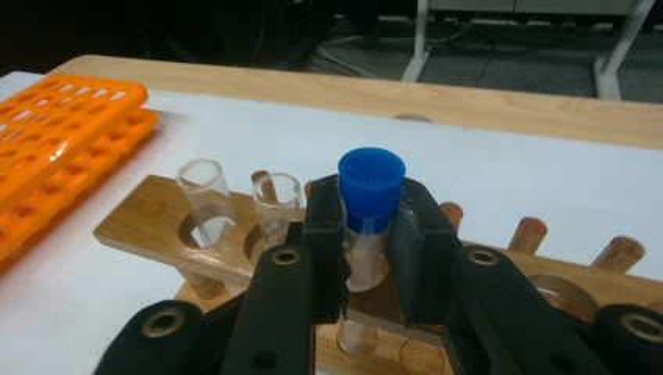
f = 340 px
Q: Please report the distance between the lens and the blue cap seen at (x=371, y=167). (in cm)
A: 7.4 cm.
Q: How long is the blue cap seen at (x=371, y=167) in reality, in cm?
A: 2.1 cm.
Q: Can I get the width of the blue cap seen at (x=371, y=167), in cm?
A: 1.3 cm.
